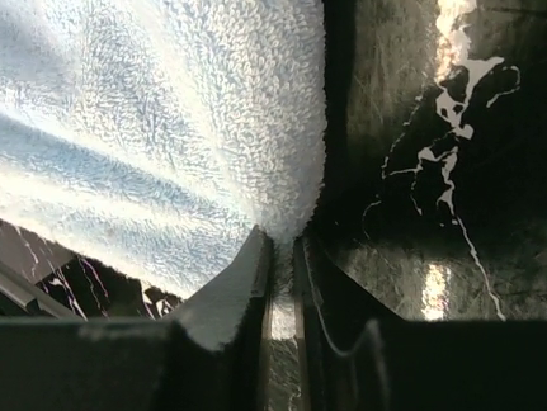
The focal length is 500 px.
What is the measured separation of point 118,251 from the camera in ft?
0.645

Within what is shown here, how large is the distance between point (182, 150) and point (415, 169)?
0.072m

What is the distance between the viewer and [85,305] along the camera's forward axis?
1.070 ft

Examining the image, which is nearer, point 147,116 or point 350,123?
point 350,123

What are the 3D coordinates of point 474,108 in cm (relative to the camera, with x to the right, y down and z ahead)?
(4.1, -2.0, 9.9)

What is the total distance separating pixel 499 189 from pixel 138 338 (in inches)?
3.55

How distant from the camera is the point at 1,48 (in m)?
0.193

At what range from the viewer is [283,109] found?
0.404ft

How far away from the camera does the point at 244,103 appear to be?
12.7 centimetres

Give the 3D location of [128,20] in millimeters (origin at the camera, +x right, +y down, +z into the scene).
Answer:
(-42, -54, 143)

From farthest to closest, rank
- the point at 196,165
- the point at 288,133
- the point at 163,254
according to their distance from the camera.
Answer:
the point at 163,254
the point at 196,165
the point at 288,133

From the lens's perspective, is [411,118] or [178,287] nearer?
[411,118]

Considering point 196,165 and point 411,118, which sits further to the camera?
point 196,165

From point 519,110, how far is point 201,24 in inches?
3.03

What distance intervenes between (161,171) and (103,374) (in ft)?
0.437

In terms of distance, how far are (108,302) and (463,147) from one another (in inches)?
9.68

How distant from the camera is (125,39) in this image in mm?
148

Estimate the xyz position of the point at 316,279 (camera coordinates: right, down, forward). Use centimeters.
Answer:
(0.9, 1.5, 10.2)

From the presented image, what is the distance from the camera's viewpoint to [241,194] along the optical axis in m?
0.143

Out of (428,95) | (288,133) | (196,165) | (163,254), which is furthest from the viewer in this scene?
(163,254)

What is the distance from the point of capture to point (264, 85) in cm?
12.2

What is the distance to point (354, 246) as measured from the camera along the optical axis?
0.467ft
